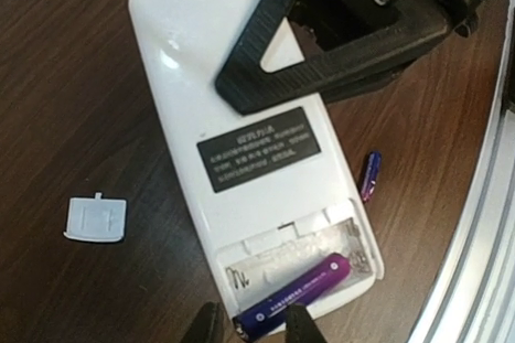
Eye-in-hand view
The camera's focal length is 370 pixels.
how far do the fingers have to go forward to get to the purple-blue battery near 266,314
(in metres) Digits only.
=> 0.007
